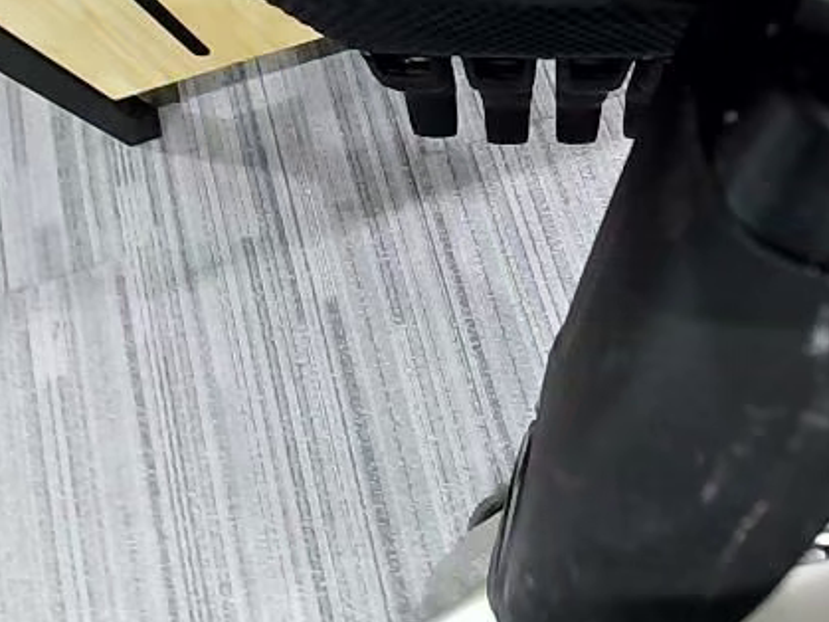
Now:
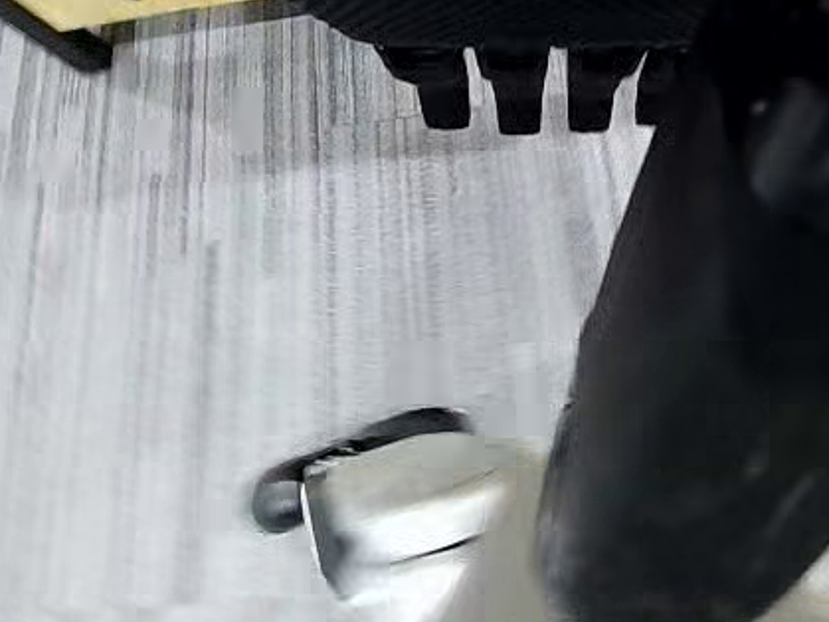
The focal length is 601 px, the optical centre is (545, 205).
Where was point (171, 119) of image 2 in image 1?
[247, 178]
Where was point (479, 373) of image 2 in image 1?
hidden
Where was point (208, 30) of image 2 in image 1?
[263, 76]
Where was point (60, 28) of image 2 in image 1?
[116, 97]
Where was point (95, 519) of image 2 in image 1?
[284, 616]
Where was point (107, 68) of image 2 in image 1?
[158, 134]
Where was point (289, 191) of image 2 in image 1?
[400, 231]
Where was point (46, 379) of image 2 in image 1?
[185, 480]
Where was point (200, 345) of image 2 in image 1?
[349, 409]
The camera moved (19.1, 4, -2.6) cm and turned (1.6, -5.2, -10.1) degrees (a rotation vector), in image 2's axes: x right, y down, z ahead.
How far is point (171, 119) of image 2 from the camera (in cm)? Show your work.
Match in image 1: (247, 178)
Lens distortion: small
Corrected for the turn = (247, 178) rotated by (-1.6, 5.2, 10.1) degrees = (320, 150)
Disparity in x = 320 - 171 = 149 px
Pixels from centre = 320 - 545 = -225 px
Depth = (focal length * move right - pixels from centre * move ahead) / disparity = (601 * 19.1 - (-225) * (-2.6)) / 149 = (11479.1 - 585) / 149 = 10894.1 / 149 = 73.1 cm
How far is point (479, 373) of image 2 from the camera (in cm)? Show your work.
Match in image 1: hidden, so can't triangulate
Depth by eye ≈ 61.2 cm
